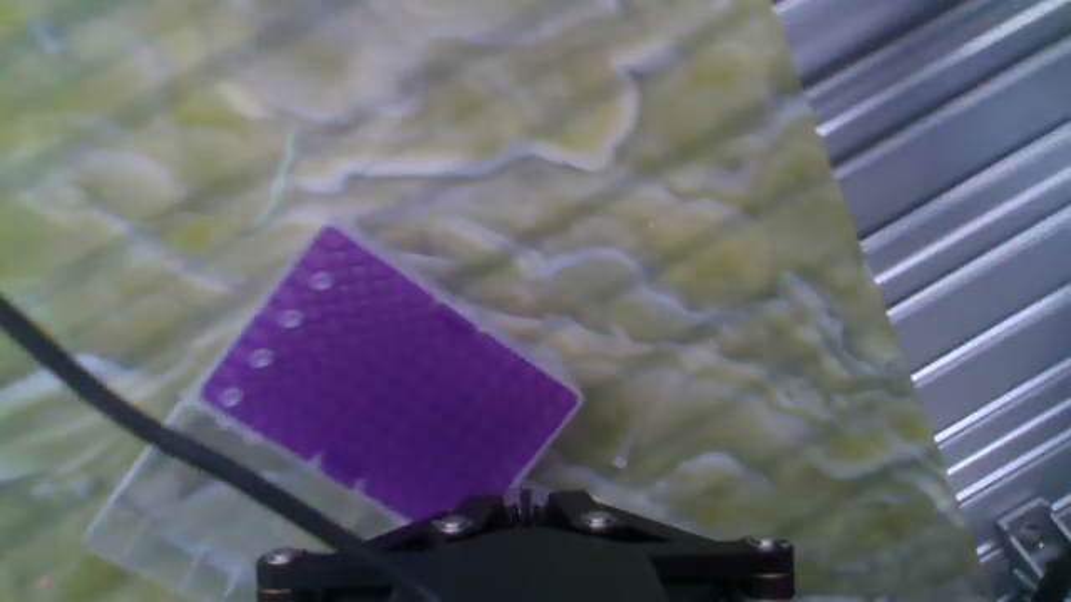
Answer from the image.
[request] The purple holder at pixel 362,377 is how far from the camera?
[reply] 28.3 cm
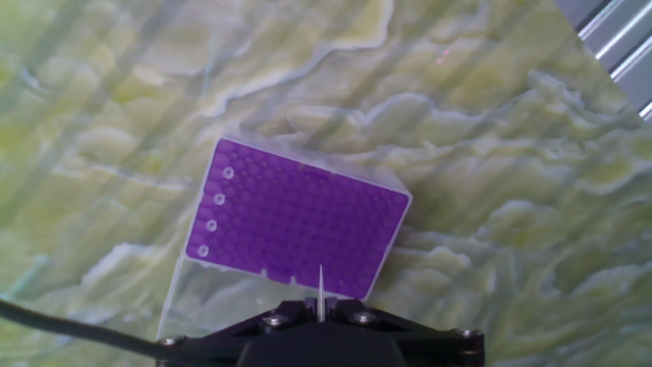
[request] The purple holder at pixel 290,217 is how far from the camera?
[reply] 27.7 cm
